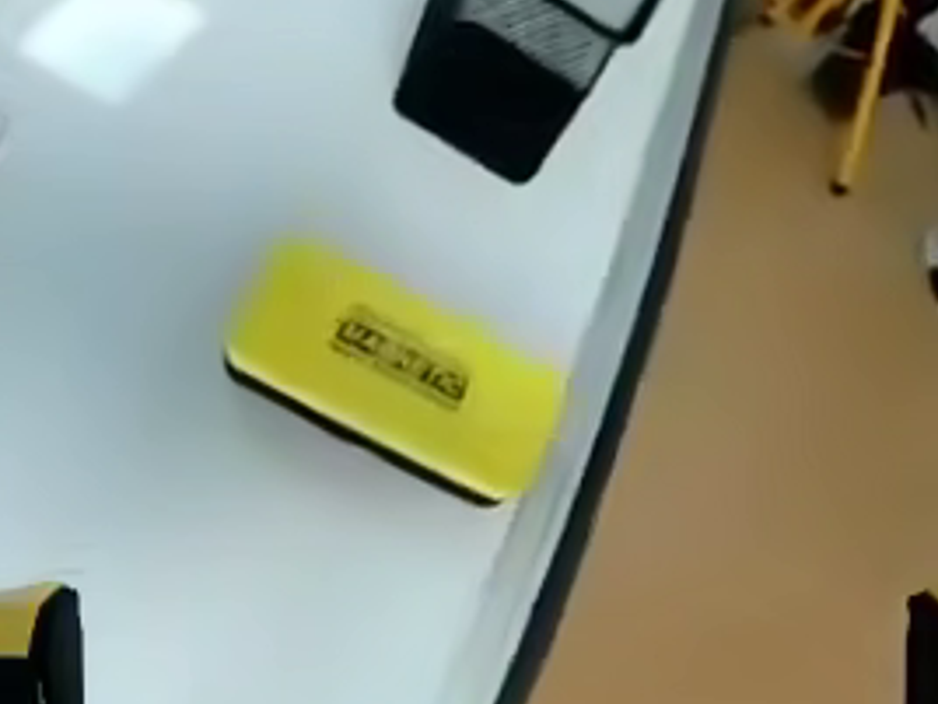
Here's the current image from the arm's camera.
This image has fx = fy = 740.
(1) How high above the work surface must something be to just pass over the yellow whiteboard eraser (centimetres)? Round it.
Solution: Approx. 3 centimeters.
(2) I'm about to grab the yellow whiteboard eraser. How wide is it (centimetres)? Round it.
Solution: Approx. 5 centimeters.
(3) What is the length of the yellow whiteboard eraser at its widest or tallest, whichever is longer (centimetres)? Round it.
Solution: Approx. 11 centimeters.
